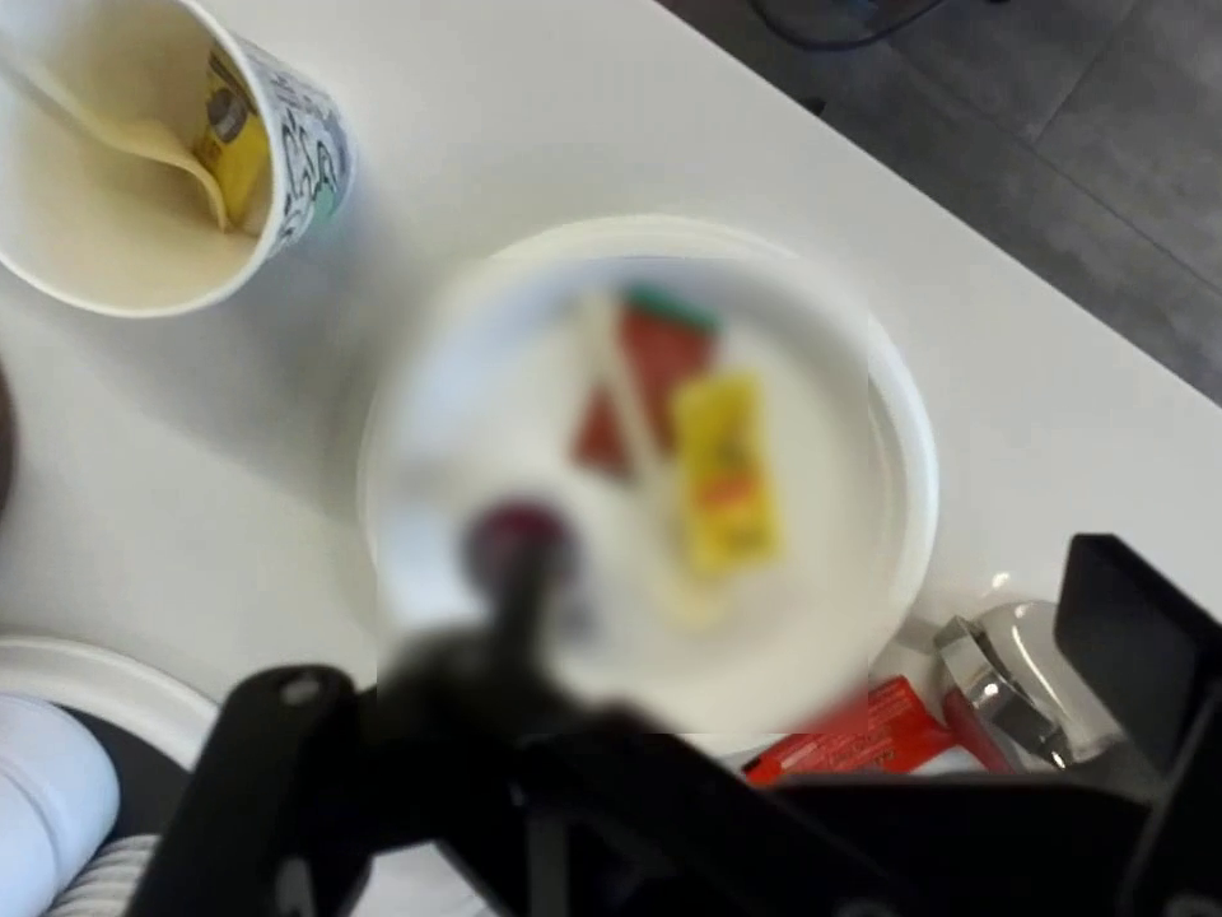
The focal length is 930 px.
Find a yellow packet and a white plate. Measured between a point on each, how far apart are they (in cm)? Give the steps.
Yellow packet: pixel (728, 501), depth: about 37.8 cm
White plate: pixel (479, 405), depth: about 36.9 cm
Offset in the image plane: about 10.7 cm
Depth offset = 37.8 - 36.9 = 0.9 cm
Total distance = sqrt(offset in the image plane^2 + depth offset^2) = sqrt(10.7^2 + 0.9^2) = 10.7 cm
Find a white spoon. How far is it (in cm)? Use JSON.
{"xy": [140, 138], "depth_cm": 28.5}
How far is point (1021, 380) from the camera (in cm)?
36.6
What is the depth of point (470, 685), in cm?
11.0
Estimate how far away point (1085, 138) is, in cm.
112.6
